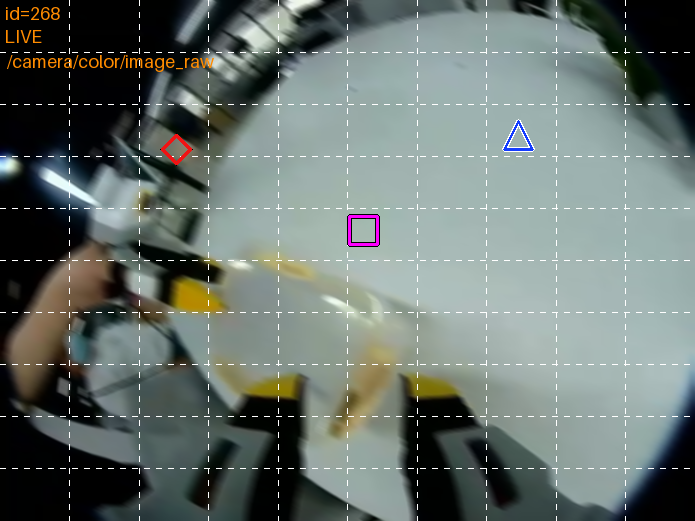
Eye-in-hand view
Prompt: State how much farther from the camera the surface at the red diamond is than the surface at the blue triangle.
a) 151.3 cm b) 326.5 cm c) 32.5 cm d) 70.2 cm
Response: b) 326.5 cm

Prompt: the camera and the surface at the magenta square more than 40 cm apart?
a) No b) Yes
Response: a) No

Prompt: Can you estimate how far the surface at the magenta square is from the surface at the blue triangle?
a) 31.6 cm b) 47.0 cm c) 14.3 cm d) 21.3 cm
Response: d) 21.3 cm

